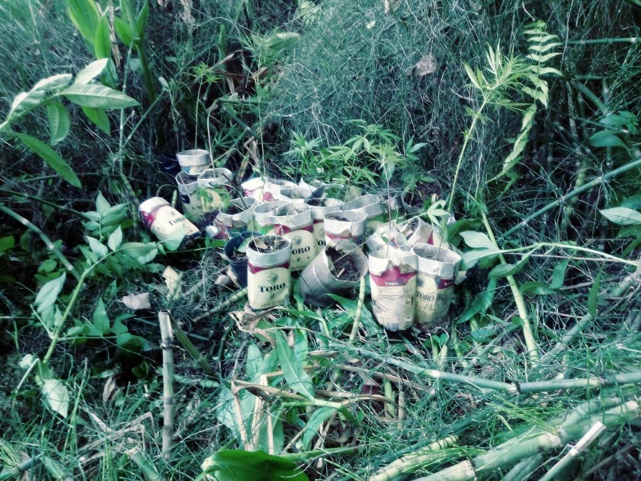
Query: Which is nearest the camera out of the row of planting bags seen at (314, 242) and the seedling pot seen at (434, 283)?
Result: The seedling pot
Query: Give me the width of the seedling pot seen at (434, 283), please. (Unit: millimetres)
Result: 80 millimetres
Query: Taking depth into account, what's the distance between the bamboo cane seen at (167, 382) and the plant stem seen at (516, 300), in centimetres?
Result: 73.7 centimetres
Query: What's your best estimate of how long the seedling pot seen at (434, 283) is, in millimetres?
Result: 179 millimetres
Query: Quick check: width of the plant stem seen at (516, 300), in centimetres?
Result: 1.8 centimetres
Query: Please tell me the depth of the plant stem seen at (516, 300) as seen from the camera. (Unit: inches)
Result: 59.3 inches
